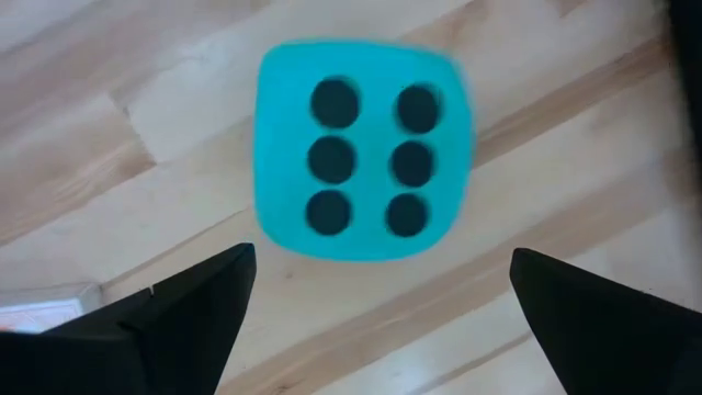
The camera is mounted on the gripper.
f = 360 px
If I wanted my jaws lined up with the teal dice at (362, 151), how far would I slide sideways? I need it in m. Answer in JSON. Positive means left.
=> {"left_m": 0.007}
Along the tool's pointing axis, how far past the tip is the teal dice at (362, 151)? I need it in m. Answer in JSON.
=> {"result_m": 0.026}
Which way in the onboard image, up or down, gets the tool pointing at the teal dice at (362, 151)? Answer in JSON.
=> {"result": "up"}
